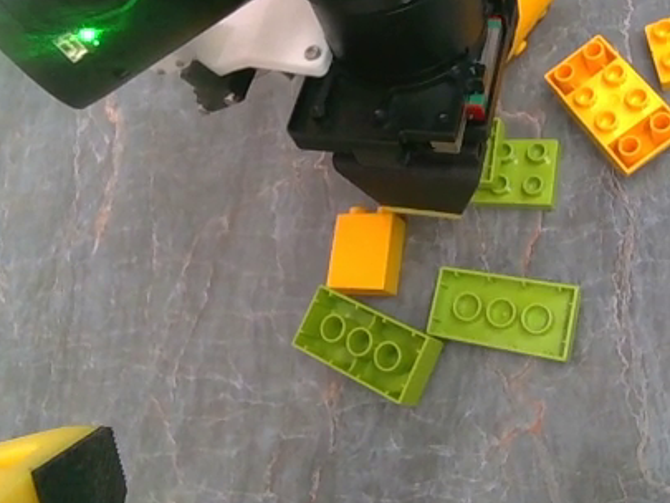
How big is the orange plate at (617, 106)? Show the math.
Physical span: about 6.1 cm
Opposite edges: (576, 52), (657, 154)
Apparent span = sqrt((657 - 576)^2 + (154 - 52)^2) = 130 px
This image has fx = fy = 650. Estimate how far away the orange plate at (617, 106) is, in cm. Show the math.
Distance from the camera = focal length * physical span / apparent span = 650 * 6.1 / 130 = 30.5 cm
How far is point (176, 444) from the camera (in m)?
0.344
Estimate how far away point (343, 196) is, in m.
0.350
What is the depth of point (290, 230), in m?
0.357
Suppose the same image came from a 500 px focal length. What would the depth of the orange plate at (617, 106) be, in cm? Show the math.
Distance from the camera = focal length * physical span / apparent span = 500 * 6.1 / 130 = 23.5 cm
